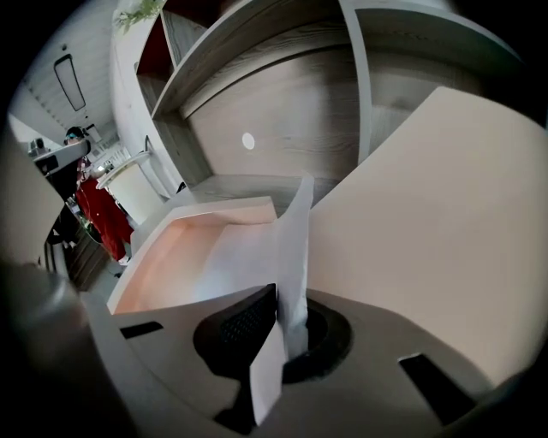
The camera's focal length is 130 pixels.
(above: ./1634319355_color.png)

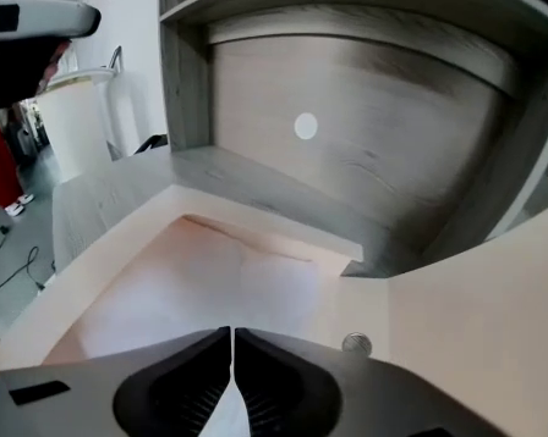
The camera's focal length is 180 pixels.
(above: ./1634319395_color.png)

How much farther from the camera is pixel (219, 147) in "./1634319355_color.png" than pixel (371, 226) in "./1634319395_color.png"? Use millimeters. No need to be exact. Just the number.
95
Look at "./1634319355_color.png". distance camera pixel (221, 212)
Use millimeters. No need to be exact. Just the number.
203
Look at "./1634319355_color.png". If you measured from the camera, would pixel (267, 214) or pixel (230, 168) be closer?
pixel (267, 214)
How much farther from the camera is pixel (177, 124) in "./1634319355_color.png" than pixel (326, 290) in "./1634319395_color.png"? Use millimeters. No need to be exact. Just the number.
177
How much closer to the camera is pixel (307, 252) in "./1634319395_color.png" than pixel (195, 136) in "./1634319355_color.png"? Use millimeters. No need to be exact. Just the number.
248
